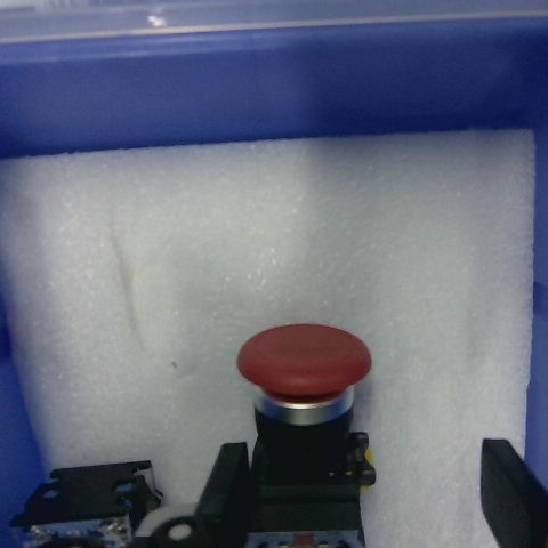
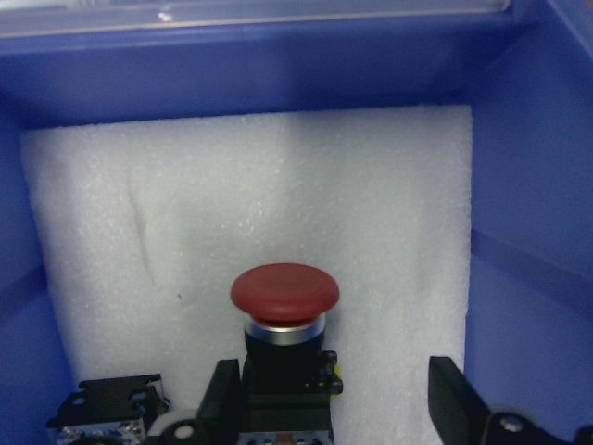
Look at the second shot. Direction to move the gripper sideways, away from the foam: right.
